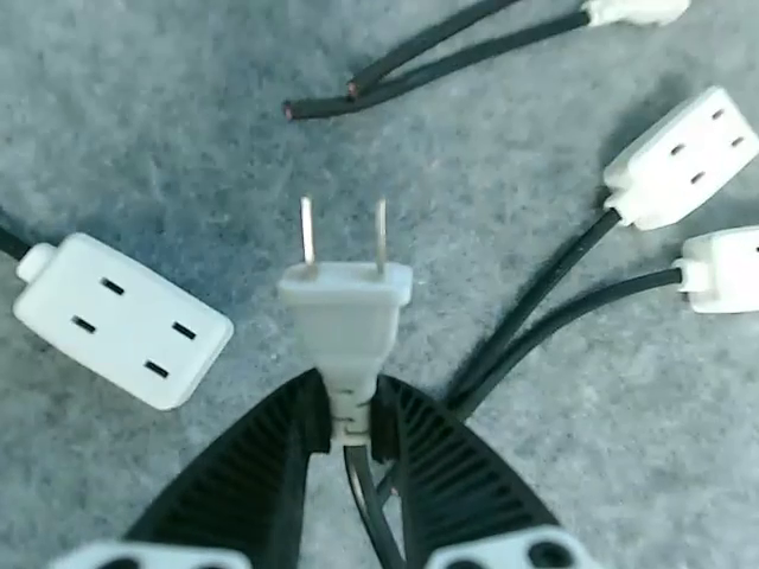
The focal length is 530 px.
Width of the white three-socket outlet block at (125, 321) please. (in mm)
~30 mm

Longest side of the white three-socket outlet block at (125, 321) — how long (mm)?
~57 mm

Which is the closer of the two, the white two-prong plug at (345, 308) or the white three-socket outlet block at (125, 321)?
The white two-prong plug

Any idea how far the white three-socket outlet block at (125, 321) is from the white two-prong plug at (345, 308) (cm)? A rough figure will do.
~7 cm

